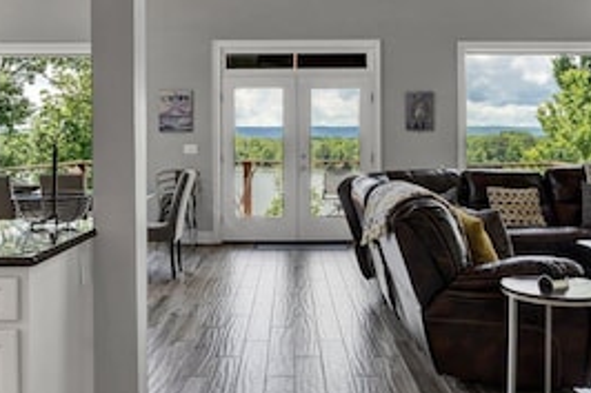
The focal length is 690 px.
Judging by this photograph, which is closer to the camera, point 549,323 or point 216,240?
point 549,323

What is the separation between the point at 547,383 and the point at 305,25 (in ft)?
18.3

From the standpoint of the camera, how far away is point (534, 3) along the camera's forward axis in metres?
7.97

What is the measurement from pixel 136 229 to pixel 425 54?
5.99 m

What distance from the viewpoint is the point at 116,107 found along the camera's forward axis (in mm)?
2681

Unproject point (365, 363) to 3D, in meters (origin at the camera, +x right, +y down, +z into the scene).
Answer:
(0.39, 0.92, 3.96)

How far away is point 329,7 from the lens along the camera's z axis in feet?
26.3

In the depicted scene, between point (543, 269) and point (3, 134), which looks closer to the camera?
point (543, 269)

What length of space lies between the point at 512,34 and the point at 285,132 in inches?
115

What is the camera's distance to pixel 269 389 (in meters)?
3.58

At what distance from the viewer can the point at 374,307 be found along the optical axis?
5.19 meters

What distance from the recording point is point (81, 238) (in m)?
2.59

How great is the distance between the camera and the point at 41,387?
230cm

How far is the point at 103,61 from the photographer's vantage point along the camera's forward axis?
8.75 ft

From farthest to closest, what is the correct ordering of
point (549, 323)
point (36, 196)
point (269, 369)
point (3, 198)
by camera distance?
point (36, 196) > point (3, 198) > point (269, 369) > point (549, 323)

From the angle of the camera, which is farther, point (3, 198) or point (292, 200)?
point (292, 200)

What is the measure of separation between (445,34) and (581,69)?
169 centimetres

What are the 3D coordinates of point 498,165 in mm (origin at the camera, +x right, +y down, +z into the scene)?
(2406, -390, 8170)

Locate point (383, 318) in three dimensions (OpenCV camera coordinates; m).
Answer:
(0.61, 0.83, 4.89)

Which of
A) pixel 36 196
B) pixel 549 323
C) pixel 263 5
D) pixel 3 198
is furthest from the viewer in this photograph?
pixel 263 5

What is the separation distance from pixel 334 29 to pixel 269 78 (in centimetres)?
96

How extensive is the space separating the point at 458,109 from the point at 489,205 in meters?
1.88

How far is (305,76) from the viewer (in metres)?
8.08
